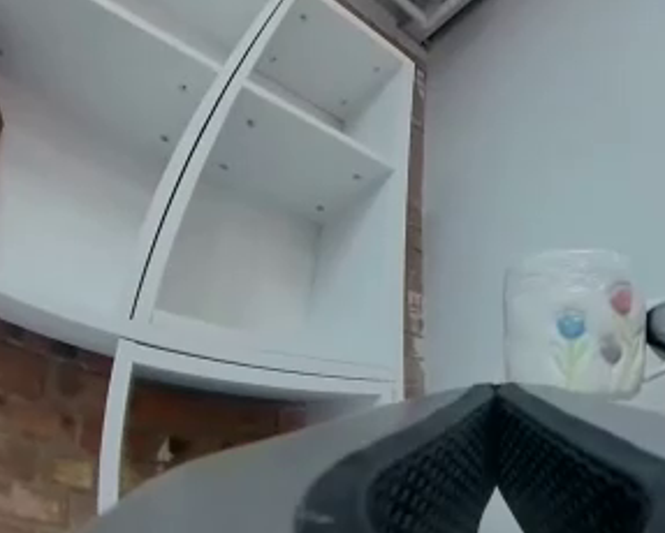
Q1. Is the spot at column 647, row 12 set back farther from the camera than the spot at column 425, row 54? (yes/no)
A1. No.

Q2. Roughly how much farther back than the spot at column 274, row 5 is the spot at column 499, row 84? Roughly is fine. Don't use digits.
A2. Thirty-eight centimetres.

Q3. closer to camera: the spot at column 571, row 455 or the spot at column 501, row 214?
A3. The spot at column 571, row 455.

Q4. I'd like the distance from the camera to the spot at column 626, row 61. Roughly is fine. Don't use digits.
A4. Fifty-two centimetres.

